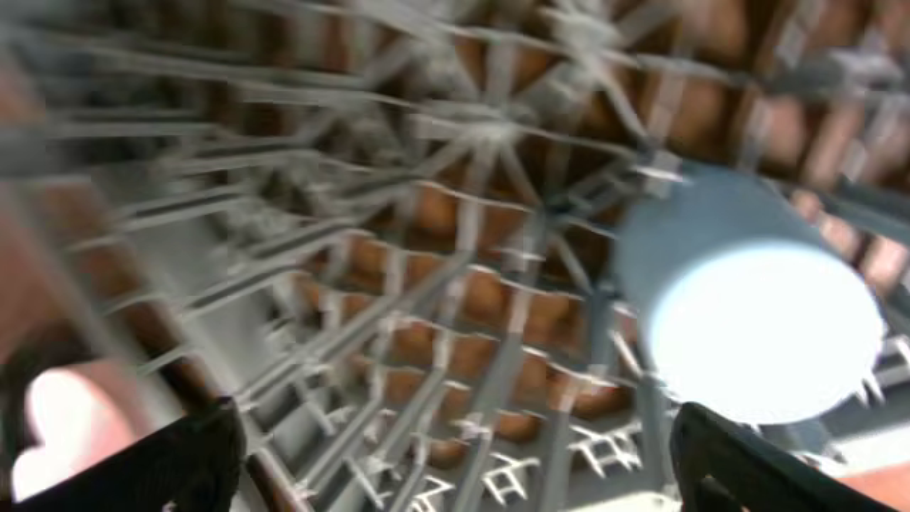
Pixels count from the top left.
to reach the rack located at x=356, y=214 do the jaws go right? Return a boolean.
False

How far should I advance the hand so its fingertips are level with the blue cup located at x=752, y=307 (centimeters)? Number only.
4.8

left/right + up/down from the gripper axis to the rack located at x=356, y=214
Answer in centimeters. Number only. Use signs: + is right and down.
(-5.7, 2.1)

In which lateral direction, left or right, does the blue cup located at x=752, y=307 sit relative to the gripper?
right

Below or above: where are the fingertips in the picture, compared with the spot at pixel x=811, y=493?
Above

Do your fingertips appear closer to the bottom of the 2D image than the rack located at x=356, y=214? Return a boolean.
True

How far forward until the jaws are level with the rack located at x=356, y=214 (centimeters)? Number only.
18.7

